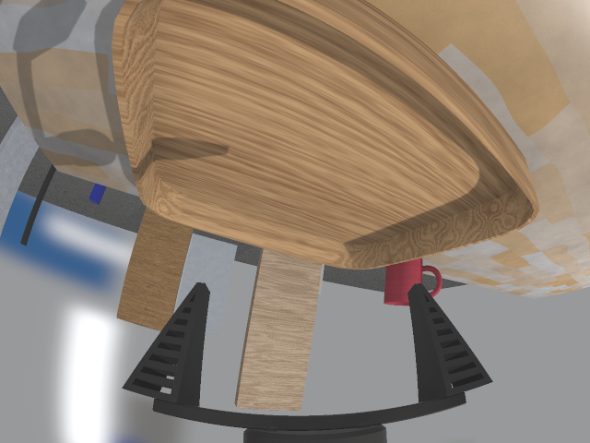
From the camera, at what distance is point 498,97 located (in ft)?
0.36

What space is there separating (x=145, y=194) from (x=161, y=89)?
12.8 cm

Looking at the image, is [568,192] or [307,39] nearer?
[307,39]

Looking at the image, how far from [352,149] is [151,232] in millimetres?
2753

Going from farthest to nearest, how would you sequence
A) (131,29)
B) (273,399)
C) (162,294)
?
(162,294) → (273,399) → (131,29)

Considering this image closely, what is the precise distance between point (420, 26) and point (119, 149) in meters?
0.29

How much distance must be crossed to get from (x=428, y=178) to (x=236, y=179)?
0.18 metres

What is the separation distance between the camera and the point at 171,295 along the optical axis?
2.35 meters

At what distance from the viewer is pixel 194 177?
26.4cm

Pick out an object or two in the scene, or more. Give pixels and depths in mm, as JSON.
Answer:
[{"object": "tray", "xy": [311, 131], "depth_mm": 176}, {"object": "mug", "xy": [405, 280], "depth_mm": 392}]

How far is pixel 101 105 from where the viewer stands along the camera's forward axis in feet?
0.54

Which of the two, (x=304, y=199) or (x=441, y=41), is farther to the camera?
(x=304, y=199)

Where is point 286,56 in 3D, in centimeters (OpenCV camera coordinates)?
(-0.5, -8.9, 12.1)

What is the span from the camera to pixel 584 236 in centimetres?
22.4

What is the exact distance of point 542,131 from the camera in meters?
0.12

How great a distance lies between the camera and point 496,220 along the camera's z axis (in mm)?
199

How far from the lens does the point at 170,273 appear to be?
240.7 cm

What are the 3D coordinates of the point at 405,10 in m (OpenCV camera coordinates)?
(0.051, -0.098, 0.084)
